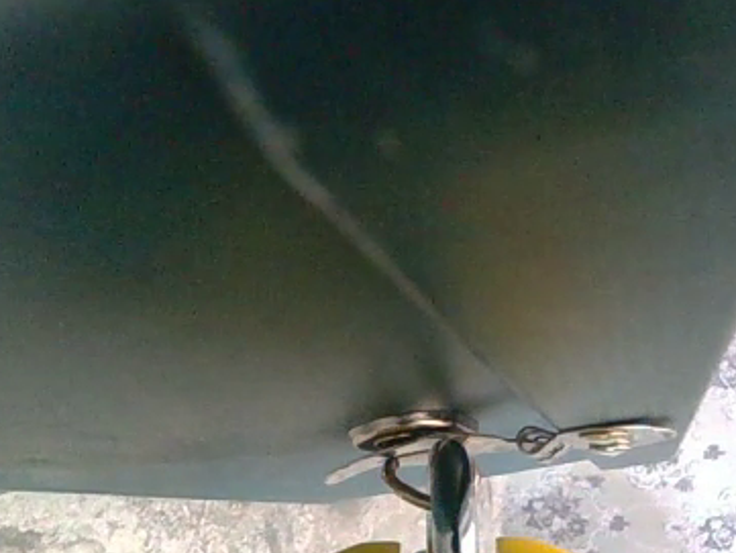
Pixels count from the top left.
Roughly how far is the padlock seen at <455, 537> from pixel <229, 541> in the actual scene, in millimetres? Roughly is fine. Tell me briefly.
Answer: I'd say 136 millimeters.
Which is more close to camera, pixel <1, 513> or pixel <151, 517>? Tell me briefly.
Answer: The closer one is pixel <1, 513>.
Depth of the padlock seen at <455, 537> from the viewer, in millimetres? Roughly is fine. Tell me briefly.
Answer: The depth is 78 millimeters.
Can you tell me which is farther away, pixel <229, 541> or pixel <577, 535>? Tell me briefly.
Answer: Pixel <577, 535> is deeper.
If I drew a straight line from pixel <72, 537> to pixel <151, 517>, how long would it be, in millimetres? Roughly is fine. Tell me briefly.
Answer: Estimated: 24 millimeters.
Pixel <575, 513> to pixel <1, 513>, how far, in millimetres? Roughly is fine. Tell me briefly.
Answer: Straight line: 527 millimeters.
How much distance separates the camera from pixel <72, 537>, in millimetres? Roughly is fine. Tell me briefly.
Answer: Approximately 148 millimeters.
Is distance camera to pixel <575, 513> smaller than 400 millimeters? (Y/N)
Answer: N
